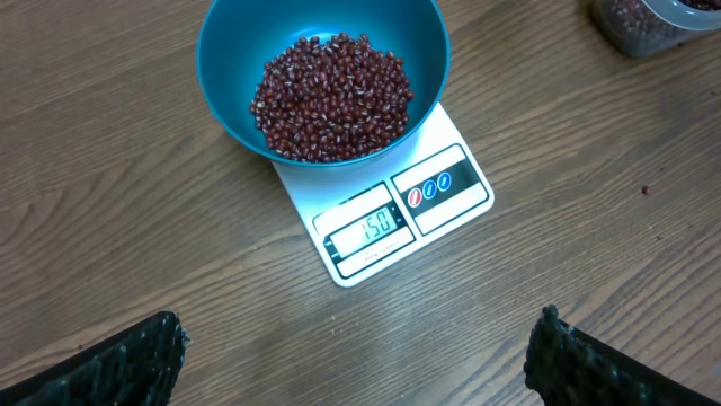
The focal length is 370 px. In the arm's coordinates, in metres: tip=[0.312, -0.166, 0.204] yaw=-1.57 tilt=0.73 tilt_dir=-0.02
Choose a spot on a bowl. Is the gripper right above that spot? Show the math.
Bowl: pixel (251, 28)
Going straight down, the gripper lands at: (354, 315)
Gap right in the image ≈ -0.084 m
Gap up in the image ≈ 0.212 m
Image right, in the arm's axes = (cos(yaw), sin(yaw)) = (cos(-1.57), sin(-1.57)) = (0.001, -1.000)
Image up, in the arm's axes = (-sin(yaw), cos(yaw)) = (1.000, 0.001)
Move = gap right * image right + gap up * image up = -0.084 * (0.001, -1.000) + 0.212 * (1.000, 0.001) = (0.212, 0.084) m
New position = tip + move = (0.312, -0.166) + (0.212, 0.084) = (0.524, -0.082) m
Distance to move = sqrt(0.212^2 + 0.084^2) = 0.228 m
Lined up (within 0.02 m)? 0.228 >= 0.02, so no
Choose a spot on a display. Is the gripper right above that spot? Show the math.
Display: pixel (374, 226)
Going straight down, the gripper lands at: (354, 315)
Gap right in the image ≈ 0.015 m
Gap up in the image ≈ 0.071 m
Image right, in the arm's axes = (cos(yaw), sin(yaw)) = (cos(-1.57), sin(-1.57)) = (0.001, -1.000)
Image up, in the arm's axes = (-sin(yaw), cos(yaw)) = (1.000, 0.001)
Move = gap right * image right + gap up * image up = 0.015 * (0.001, -1.000) + 0.071 * (1.000, 0.001) = (0.071, -0.015) m
New position = tip + move = (0.312, -0.166) + (0.071, -0.015) = (0.383, -0.181) m
Distance to move = sqrt(0.071^2 + (-0.015)^2) = 0.073 m
Lined up (within 0.02 m)? 0.073 >= 0.02, so no
